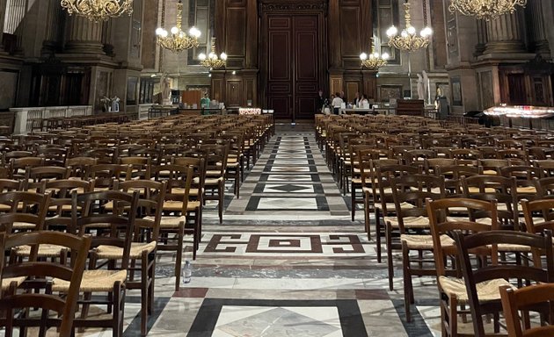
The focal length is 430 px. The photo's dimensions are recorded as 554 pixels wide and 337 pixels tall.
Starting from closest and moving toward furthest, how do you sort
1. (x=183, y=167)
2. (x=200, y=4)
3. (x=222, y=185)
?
(x=183, y=167), (x=222, y=185), (x=200, y=4)

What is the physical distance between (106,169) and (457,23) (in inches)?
760

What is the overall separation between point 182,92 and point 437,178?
25.2m

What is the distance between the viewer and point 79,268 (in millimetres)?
2158

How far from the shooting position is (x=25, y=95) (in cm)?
2012

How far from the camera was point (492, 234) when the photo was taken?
2.17m

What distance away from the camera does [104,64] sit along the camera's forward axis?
20.4m

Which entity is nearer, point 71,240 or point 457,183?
point 71,240

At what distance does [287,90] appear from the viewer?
3181 cm

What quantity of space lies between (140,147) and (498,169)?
552cm

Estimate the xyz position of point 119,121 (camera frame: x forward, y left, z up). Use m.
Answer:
(20.30, 7.45, 2.22)

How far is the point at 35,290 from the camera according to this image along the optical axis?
11.3ft

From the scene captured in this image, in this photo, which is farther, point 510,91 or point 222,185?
point 510,91

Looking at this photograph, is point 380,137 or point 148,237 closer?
point 148,237

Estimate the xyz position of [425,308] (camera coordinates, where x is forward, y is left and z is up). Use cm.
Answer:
(368, -127, -120)

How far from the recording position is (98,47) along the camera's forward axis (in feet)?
66.9

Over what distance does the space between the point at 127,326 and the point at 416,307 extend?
2.39 m

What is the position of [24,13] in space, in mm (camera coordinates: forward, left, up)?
(20125, 11832, 7264)

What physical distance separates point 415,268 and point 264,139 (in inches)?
564

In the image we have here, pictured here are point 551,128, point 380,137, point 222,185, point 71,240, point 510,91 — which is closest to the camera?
point 71,240

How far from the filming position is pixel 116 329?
2801 millimetres

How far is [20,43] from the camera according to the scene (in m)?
20.2

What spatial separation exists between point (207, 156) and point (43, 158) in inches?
91.7
